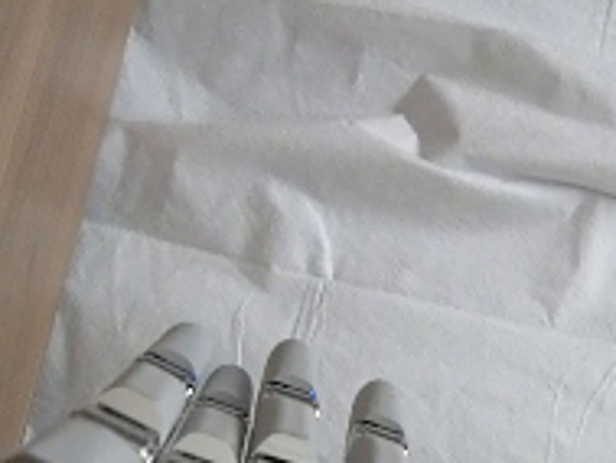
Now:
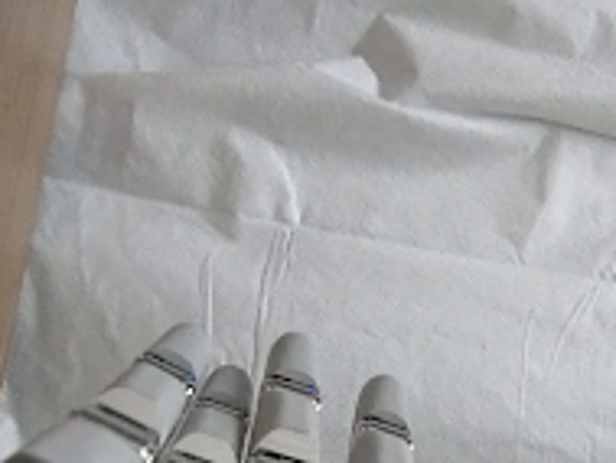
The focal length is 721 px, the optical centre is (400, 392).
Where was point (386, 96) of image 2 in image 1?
[425, 155]
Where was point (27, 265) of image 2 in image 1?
[59, 308]
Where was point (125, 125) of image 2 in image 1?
[165, 173]
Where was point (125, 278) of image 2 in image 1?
[156, 325]
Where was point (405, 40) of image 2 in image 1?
[448, 101]
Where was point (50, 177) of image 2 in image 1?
[88, 221]
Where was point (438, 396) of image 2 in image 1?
[463, 459]
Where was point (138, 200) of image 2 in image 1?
[173, 247]
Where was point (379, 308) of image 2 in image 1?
[409, 366]
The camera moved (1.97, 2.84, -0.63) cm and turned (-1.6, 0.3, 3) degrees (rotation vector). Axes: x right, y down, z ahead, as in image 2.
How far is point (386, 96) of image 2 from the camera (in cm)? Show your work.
Same point in image 1: (425, 155)
Lens distortion: small, but non-square pixels can throw off triangulation
Depth by eye ≈ 59.3 cm
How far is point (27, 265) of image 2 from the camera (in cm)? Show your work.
Same point in image 1: (59, 308)
Lens distortion: small, but non-square pixels can throw off triangulation
Depth by eye ≈ 54.2 cm
